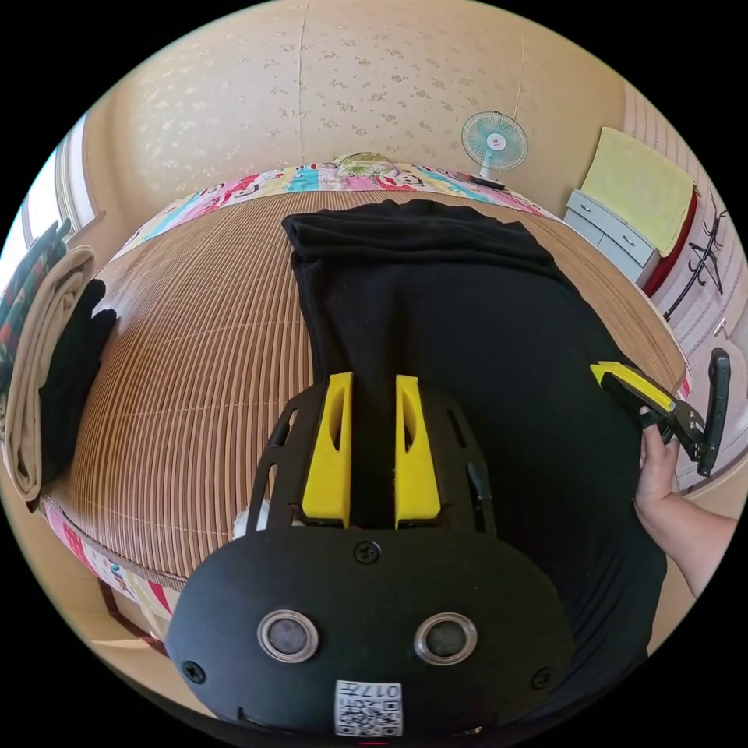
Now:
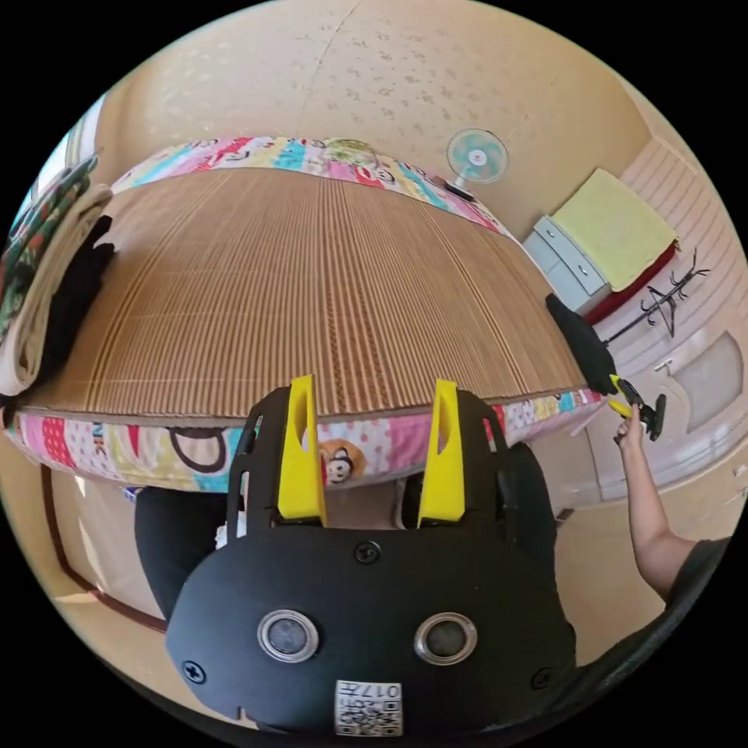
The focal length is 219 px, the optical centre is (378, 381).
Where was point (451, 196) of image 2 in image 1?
[483, 188]
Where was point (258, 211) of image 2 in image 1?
[281, 236]
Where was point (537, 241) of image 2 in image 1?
[575, 219]
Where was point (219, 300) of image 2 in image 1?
[243, 373]
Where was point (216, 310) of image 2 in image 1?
[240, 392]
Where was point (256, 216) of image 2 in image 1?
[280, 241]
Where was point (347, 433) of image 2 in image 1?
hidden
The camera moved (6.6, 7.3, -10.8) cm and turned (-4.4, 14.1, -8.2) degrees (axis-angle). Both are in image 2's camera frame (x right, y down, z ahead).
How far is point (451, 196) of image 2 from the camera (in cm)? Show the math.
In image 1: (483, 188)
Lens distortion: too large to triangulate
Depth ≈ 92.8 cm
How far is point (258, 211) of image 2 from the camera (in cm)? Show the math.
In image 1: (281, 236)
Lens distortion: too large to triangulate
Depth ≈ 35.2 cm
